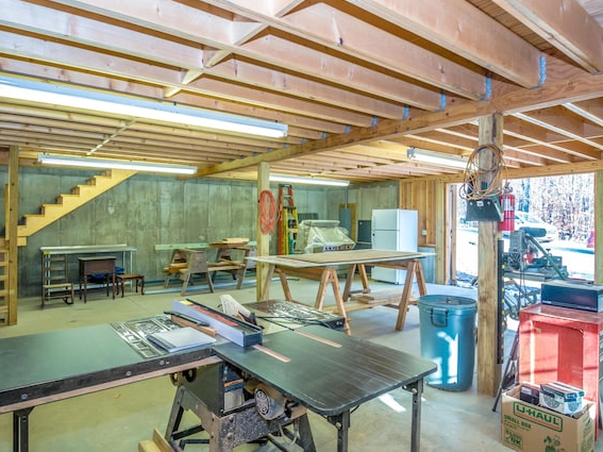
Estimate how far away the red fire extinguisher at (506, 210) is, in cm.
318.8
